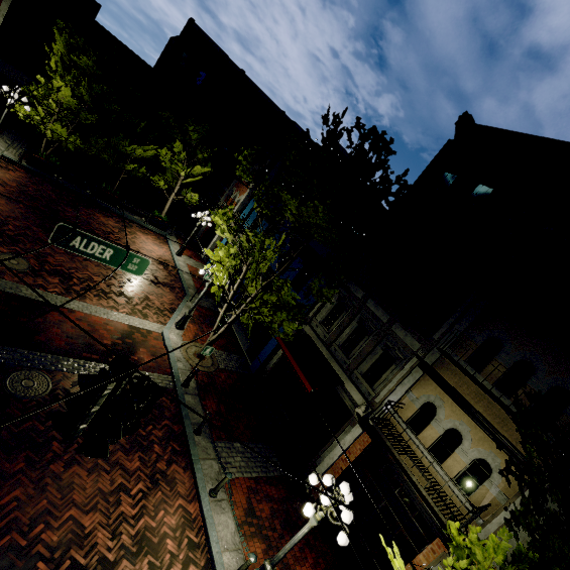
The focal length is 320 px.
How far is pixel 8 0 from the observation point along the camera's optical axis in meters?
19.0

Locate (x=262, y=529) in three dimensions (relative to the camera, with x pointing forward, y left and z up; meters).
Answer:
(9.21, 0.61, -6.93)

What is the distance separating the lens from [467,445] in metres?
9.04

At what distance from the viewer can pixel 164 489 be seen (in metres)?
8.57

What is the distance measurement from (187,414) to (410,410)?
7.43 meters

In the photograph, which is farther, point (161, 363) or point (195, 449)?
point (161, 363)

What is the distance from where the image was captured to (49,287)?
40.1 ft

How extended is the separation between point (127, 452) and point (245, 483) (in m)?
3.70

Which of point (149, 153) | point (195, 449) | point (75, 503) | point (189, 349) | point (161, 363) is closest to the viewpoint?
point (75, 503)

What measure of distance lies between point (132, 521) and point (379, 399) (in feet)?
25.7

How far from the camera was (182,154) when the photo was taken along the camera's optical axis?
21.2 m

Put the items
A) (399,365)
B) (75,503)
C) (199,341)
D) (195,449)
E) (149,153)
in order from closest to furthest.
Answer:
(75,503) → (195,449) → (399,365) → (199,341) → (149,153)

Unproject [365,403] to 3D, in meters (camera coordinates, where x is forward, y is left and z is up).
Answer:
(11.29, -2.87, -4.17)

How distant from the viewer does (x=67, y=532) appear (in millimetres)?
6653

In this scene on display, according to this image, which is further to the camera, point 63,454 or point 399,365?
point 399,365

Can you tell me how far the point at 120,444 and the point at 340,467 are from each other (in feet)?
23.2

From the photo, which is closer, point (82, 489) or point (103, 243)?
point (103, 243)

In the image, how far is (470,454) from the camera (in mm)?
8916

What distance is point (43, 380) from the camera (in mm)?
9013

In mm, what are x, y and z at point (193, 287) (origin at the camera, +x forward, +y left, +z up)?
(19695, 5487, -122)

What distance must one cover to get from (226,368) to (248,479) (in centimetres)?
519

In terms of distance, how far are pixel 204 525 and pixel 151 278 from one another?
1236 cm

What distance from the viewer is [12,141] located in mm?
20663
